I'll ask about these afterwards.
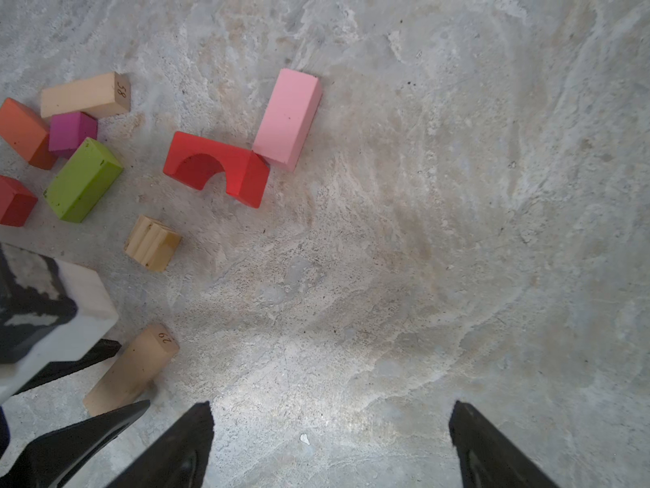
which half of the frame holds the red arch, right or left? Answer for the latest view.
left
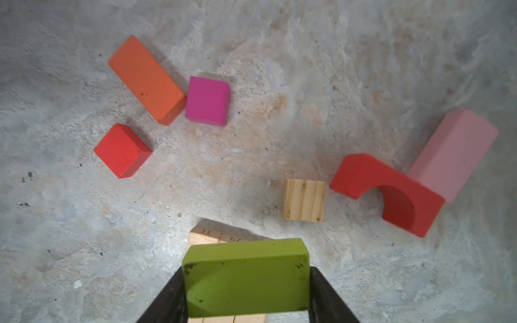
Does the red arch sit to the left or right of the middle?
right
